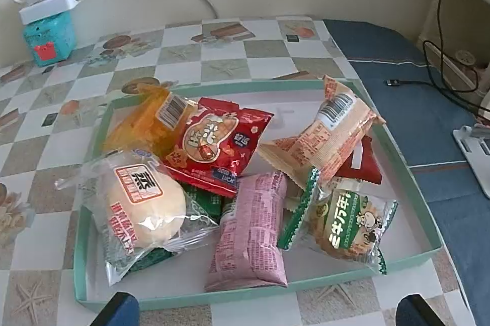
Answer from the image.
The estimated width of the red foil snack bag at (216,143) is 2.3 inches.
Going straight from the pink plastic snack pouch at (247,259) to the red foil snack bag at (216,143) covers 3.7 inches.
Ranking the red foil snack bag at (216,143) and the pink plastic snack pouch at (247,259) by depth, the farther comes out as the red foil snack bag.
